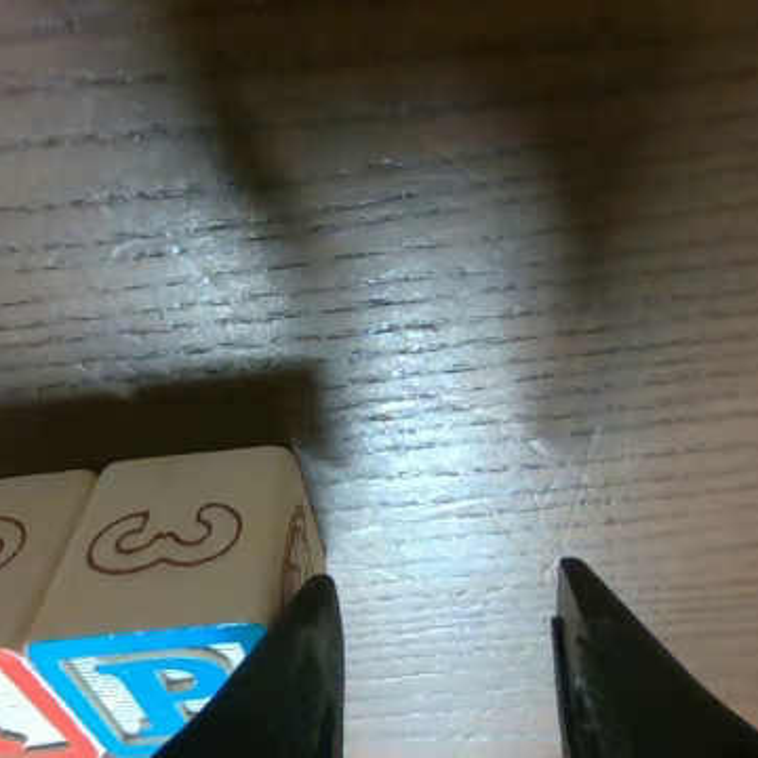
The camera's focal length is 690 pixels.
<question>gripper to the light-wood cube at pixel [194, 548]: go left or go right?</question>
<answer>Left</answer>
